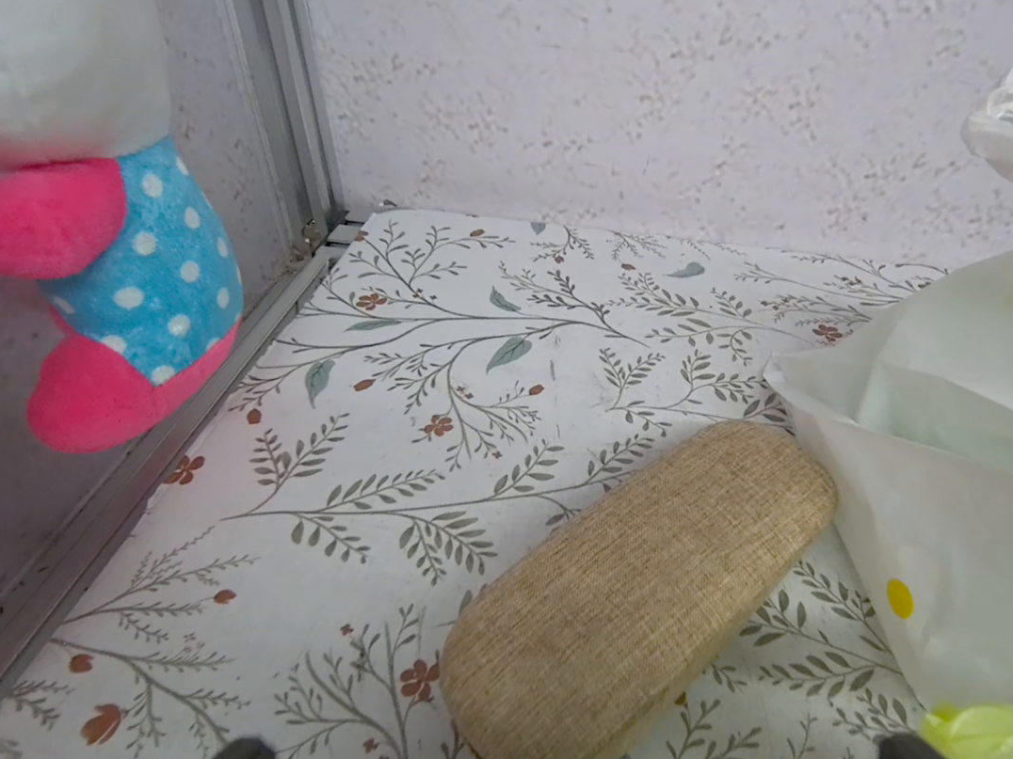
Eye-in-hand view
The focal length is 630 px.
How long does the tan fabric case measure from end to end?

14.7 cm

need width of the tan fabric case

5.6 cm

Which one is closer up, the floral mat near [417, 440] or the tan fabric case?

the tan fabric case

